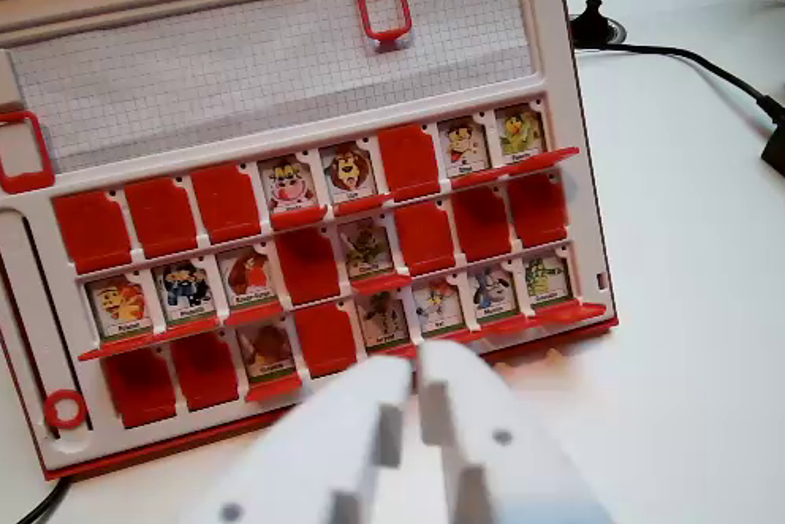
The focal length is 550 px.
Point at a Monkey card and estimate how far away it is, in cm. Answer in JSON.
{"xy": [347, 162], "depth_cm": 27.8}
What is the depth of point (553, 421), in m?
0.280
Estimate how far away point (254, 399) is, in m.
0.272
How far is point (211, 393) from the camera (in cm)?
27.7
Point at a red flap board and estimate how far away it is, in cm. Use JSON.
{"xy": [91, 220], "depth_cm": 25.8}
